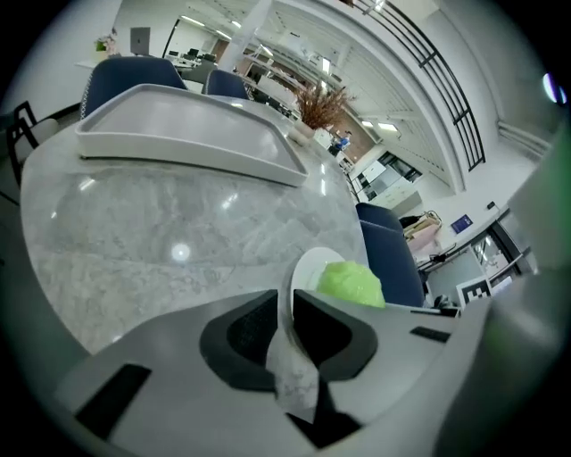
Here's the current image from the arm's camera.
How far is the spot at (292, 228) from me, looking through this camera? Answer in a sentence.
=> The camera's distance to the spot at (292, 228) comes out to 20.0 cm.
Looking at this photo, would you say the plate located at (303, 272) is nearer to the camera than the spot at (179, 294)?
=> No
